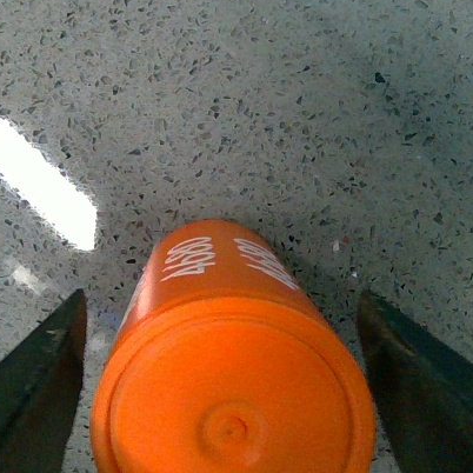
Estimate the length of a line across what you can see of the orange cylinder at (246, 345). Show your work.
Real span ≈ 3.6 cm
Opposite edges: (114, 345), (345, 345)
Apparent span = 345 - 114 = 231 px
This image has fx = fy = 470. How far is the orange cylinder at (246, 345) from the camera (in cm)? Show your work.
Depth = focal length · real span / apparent span = 470 · 3.6 / 231 = 7.3 cm
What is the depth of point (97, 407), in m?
0.07
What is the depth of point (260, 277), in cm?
8.5
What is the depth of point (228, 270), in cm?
8.7
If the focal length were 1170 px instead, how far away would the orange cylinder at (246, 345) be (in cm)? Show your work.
Depth = focal length · real span / apparent span = 1170 · 3.6 / 231 = 18.2 cm
